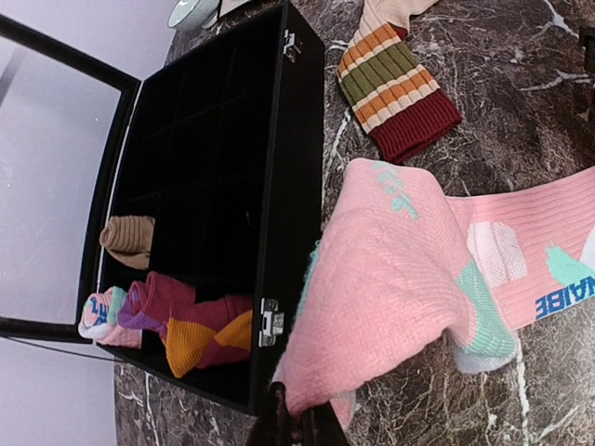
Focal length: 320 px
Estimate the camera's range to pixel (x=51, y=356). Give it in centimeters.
I'd estimate 34.8 centimeters.
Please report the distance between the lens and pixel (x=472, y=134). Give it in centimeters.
Roughly 21.3 centimeters.
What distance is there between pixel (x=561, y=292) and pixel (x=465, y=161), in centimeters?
Around 12.0 centimeters.
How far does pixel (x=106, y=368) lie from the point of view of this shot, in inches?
Approximately 16.7 inches.
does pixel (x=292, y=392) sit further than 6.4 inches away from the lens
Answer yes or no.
No
